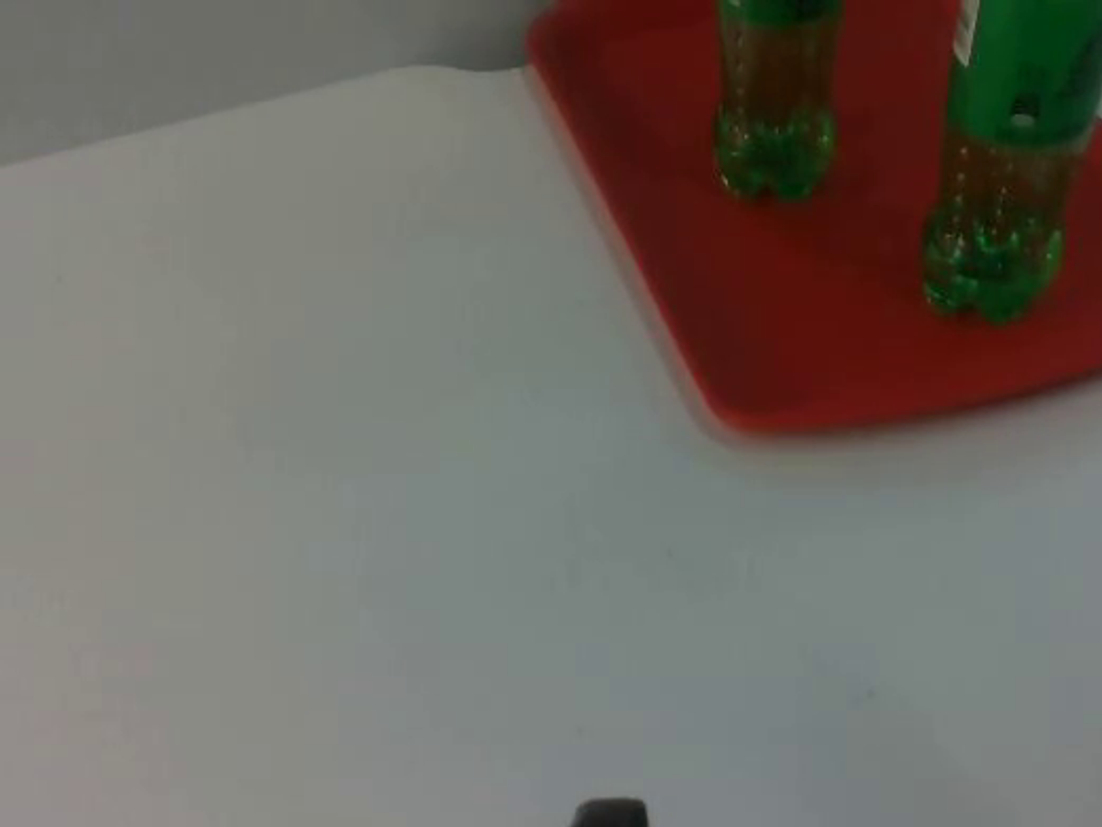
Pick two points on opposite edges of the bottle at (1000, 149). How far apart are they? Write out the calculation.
Real size: about 5.3 cm
Edges: (946, 139), (1077, 165)
Size in the image = sqrt((1077 - 946)^2 + (165 - 139)^2) = 134 px
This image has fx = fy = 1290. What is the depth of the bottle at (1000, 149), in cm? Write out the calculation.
Depth = focal length * real size / size in the image = 1290 * 5.3 / 134 = 51.0 cm
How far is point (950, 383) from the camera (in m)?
0.551
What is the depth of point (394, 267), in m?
0.616
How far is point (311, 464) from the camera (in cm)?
53.5
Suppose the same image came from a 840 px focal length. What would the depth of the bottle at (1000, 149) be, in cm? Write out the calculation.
Depth = focal length * real size / size in the image = 840 * 5.3 / 134 = 33.2 cm
